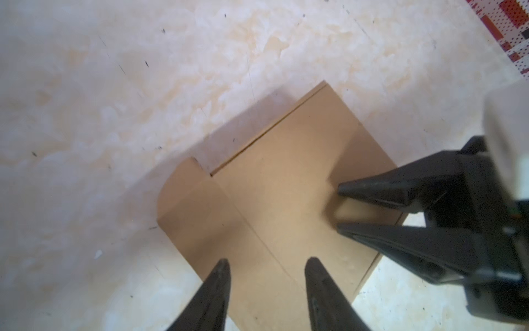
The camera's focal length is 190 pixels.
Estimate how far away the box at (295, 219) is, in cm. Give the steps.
True size: about 14.6 cm
Edges: (241, 149), (355, 295)
Apparent size = sqrt((355 - 241)^2 + (295 - 149)^2) = 185 px
Distance from the camera = focal length * true size / apparent size = 190 * 14.6 / 185 = 15.0 cm
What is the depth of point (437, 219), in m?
0.147
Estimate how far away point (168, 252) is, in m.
0.173
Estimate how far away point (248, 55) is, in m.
0.247
